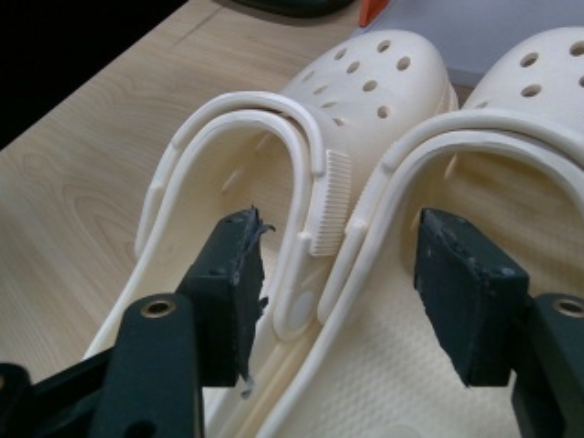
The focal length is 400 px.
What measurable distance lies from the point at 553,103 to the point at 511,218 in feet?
0.209

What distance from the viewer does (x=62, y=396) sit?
6.4 cm

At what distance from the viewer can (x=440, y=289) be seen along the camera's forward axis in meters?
0.087

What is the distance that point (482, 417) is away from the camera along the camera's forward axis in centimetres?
14.4

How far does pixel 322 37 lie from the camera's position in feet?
1.165

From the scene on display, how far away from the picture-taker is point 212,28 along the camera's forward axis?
1.439 feet

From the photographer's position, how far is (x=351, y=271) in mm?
135

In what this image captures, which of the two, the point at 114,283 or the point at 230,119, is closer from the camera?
the point at 230,119

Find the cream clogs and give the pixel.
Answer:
(433, 183)

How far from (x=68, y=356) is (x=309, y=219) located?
0.193m

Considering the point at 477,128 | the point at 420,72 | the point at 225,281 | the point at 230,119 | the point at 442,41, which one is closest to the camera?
the point at 225,281

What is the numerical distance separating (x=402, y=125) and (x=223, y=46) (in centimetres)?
28.7

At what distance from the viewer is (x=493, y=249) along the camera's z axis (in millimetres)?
79

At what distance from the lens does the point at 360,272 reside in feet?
0.435

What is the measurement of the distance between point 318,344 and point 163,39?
0.440 metres

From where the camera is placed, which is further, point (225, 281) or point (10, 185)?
point (10, 185)

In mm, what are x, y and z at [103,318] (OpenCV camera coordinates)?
(-116, 61, 249)

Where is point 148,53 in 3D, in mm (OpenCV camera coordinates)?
(-162, -187, 453)
